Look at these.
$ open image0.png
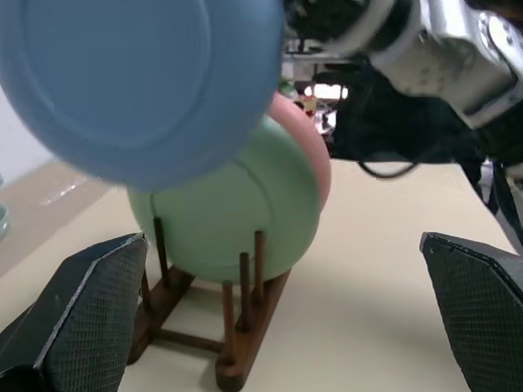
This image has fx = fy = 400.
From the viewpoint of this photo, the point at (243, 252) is 36 cm away.
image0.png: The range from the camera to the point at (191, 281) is 42 cm.
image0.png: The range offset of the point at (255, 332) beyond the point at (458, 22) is 8 cm.
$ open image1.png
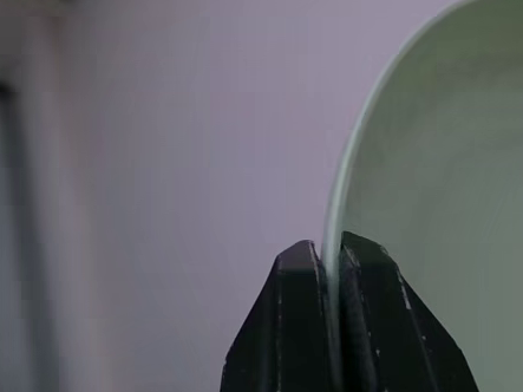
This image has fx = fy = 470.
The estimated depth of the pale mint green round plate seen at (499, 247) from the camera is 13 cm.
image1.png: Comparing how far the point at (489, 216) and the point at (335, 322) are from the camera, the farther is the point at (489, 216).
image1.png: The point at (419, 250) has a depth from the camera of 12 cm.
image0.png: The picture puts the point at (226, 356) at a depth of 31 cm.
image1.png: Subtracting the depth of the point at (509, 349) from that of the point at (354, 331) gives -5 cm.
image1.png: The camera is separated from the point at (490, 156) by 13 cm.
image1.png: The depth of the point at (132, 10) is 93 cm.
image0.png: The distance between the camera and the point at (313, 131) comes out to 39 cm.
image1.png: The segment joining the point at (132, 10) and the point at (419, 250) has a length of 94 cm.
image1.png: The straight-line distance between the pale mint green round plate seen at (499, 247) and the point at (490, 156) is 3 cm.
